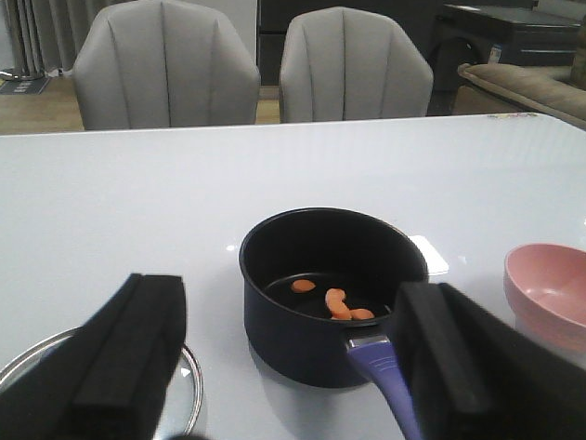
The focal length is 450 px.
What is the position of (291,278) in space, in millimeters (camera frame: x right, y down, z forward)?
(-2, 65, 509)

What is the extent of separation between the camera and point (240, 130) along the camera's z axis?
0.895 meters

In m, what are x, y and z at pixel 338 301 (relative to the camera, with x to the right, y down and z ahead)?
(0.046, 0.082, 0.464)

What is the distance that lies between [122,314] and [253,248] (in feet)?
1.155

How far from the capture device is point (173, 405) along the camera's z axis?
0.379 meters

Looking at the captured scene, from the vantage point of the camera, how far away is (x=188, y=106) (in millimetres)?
1313

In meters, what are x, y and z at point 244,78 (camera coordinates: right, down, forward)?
(-0.132, -0.386, 1.231)

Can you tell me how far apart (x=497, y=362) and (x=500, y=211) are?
659 mm

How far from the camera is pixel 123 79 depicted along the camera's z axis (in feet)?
4.005

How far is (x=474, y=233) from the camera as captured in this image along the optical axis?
24.54 inches

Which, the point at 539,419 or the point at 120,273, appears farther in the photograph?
the point at 120,273

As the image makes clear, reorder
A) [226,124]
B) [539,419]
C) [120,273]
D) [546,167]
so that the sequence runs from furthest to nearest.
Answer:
[226,124] > [546,167] > [120,273] > [539,419]

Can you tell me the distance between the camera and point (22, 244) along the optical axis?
549 millimetres

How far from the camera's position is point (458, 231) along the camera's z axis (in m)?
0.626

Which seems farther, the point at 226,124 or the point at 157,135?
the point at 226,124

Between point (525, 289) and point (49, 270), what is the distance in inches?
20.35

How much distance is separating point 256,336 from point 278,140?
51.6 cm

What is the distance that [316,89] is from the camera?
52.94 inches

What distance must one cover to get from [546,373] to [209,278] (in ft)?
1.508

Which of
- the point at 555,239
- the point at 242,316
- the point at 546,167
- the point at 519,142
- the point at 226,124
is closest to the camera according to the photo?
the point at 242,316

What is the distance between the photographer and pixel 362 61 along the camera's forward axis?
136.2cm

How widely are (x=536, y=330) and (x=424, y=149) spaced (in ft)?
1.630

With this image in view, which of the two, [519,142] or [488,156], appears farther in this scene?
[519,142]
